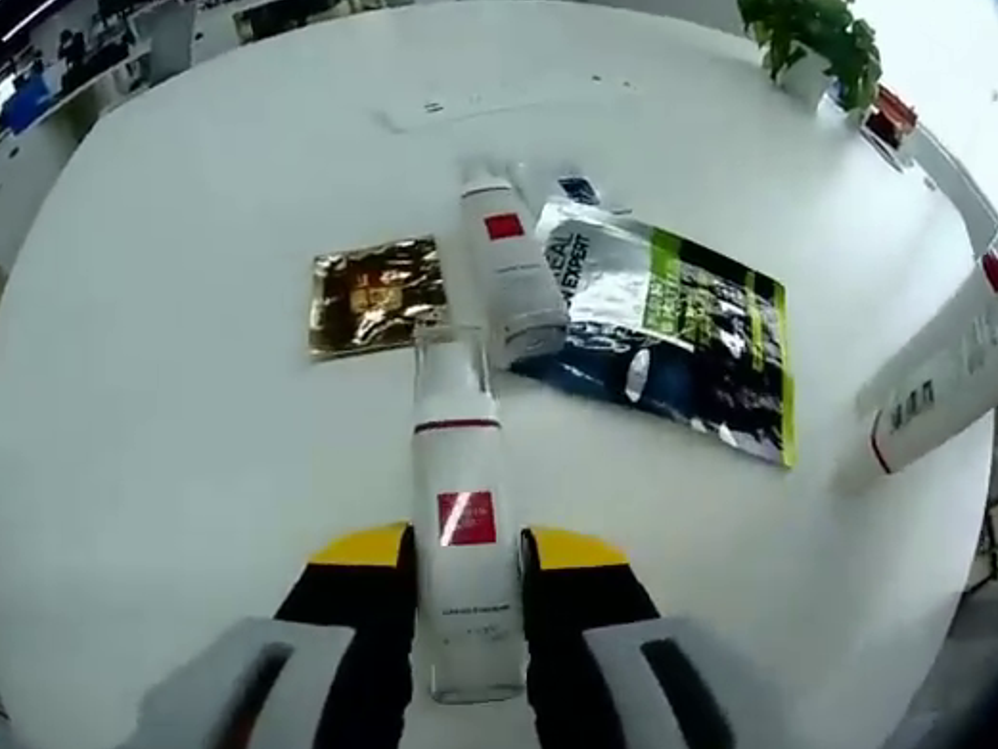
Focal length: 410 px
Tell me if the gold sachet is wider than 16 centimetres. nope
At what distance from the camera does the round white worktop appear? I need it in cm. approx. 19.0 centimetres
Could you figure out which of the gold sachet and the white pump bottle is farther away? the gold sachet
